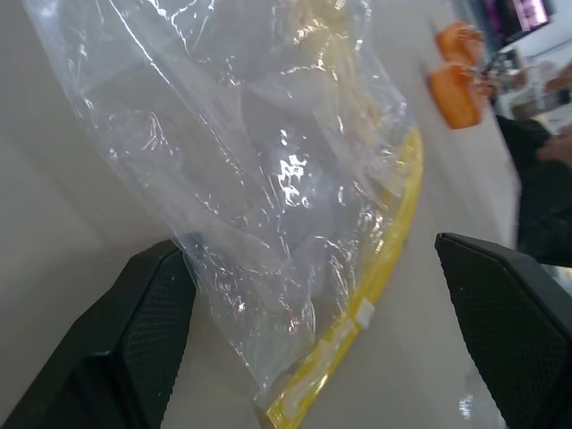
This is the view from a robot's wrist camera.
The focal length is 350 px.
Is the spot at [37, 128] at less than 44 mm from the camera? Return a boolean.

false

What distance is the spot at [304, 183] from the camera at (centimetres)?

I'd say 13.5 cm.

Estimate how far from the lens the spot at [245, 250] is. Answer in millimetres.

About 103 mm from the camera.

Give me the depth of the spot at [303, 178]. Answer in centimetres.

13.5 cm from the camera.

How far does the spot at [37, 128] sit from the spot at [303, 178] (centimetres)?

I get 8.5 cm.

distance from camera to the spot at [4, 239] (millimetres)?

69 mm.

